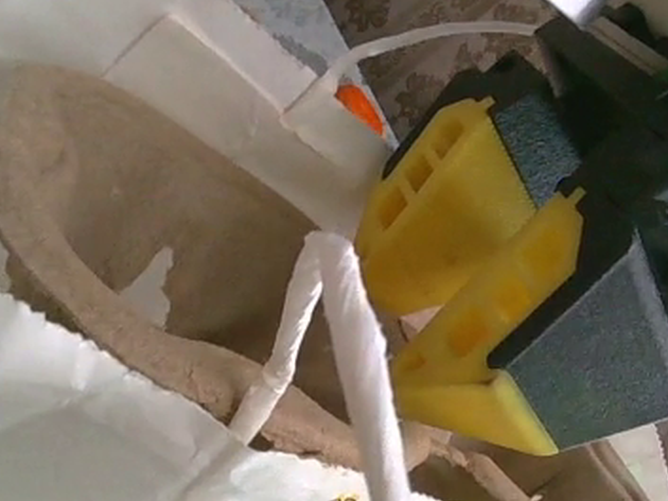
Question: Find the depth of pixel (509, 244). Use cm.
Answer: 15.1 cm

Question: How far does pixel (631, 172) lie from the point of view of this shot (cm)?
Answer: 13.5 cm

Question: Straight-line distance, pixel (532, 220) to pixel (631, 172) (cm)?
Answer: 2.2 cm

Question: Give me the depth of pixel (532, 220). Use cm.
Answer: 14.9 cm

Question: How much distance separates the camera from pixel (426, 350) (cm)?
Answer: 15.8 cm

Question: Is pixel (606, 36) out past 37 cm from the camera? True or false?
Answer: False

